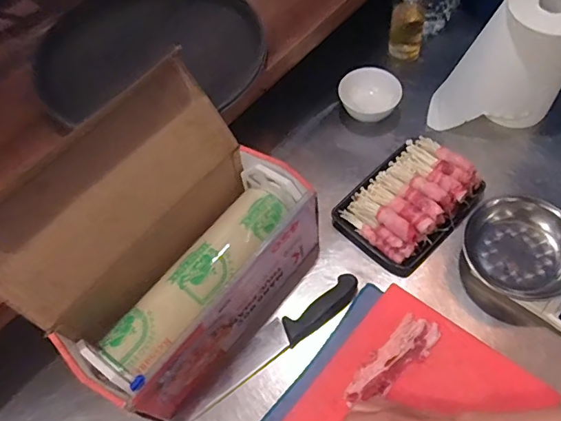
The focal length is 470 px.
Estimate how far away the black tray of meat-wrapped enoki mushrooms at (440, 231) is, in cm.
76.2
